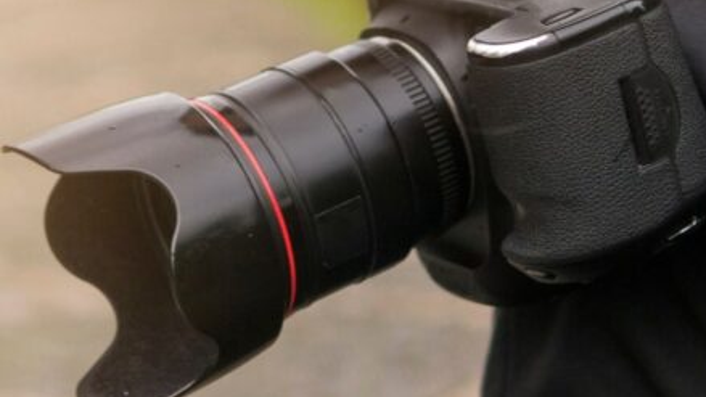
<question>Kindly provide the distance between the camera grip at 597,147 and the digital camera at 383,164. In cm, please.</question>
<answer>8.8cm.</answer>
<question>Give an estimate of the distance between the camera lens at 246,206 and the lens focus ring at 430,126. In cm, please.</question>
<answer>8.3cm.</answer>
<question>Find the real distance, not the image one, between the red ring on lens at 264,185 and the spot at pixel 637,122. In cm, please.</question>
<answer>13.4cm.</answer>
<question>what depth is the digital camera at 383,164 at
In cm, please.</question>
<answer>118.3cm.</answer>
